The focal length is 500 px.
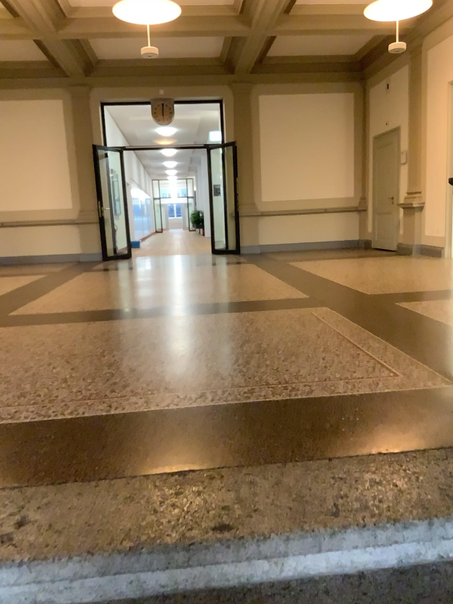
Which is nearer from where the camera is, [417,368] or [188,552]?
[188,552]

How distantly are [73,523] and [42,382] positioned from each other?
1.30 metres

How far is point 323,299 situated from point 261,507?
3.09 meters

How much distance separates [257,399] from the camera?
7.11ft

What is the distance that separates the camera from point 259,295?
183 inches

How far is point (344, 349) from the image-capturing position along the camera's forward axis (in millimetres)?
2900

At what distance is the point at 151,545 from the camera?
1.25 m

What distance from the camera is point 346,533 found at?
50.5 inches

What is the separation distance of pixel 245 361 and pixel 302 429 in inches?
35.8

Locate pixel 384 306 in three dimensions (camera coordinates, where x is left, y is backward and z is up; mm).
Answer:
(-1240, -3934, -89)

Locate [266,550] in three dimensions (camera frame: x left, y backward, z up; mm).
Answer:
(-103, -1268, -639)

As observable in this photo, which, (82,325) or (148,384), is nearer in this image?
(148,384)

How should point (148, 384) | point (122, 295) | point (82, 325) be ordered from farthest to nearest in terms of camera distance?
point (122, 295)
point (82, 325)
point (148, 384)

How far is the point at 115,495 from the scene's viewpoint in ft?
4.79

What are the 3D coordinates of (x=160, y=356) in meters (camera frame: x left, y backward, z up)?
(0.37, -2.88, -0.35)

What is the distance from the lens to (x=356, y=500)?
4.59 ft

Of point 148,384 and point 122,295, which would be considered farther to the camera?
point 122,295

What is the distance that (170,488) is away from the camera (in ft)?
4.88

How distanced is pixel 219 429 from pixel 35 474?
65 cm

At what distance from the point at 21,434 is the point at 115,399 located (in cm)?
44

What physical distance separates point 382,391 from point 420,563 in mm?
948

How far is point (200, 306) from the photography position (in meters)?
4.27

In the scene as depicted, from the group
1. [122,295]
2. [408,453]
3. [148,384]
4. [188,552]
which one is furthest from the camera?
[122,295]
